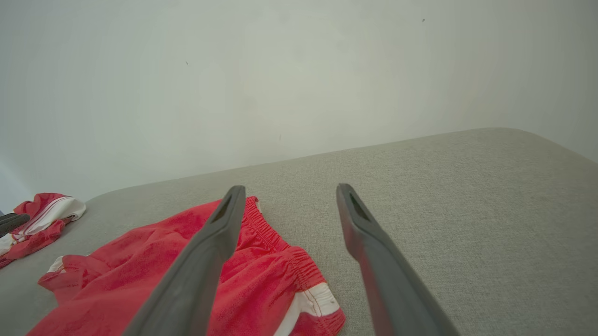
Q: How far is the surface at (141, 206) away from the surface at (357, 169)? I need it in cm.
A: 41.1
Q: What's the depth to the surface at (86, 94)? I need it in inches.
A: 26.5
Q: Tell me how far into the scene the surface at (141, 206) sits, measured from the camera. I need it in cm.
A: 43.7
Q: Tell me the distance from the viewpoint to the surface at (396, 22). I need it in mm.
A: 487
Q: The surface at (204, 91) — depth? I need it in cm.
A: 61.7
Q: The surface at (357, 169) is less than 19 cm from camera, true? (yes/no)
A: No
